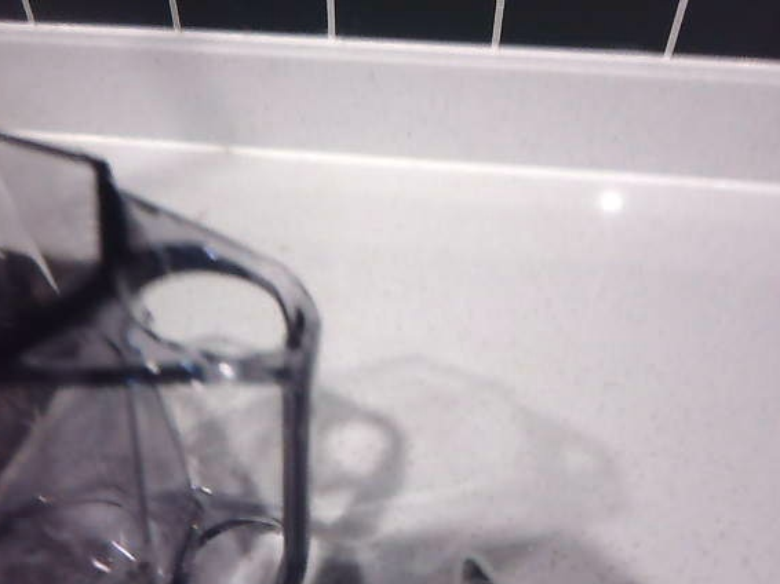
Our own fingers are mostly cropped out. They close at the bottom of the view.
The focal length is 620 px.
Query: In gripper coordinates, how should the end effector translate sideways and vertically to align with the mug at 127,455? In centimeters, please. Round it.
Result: Left: 6 cm; down: 4 cm.
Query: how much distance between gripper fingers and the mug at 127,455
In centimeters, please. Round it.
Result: 10 cm.
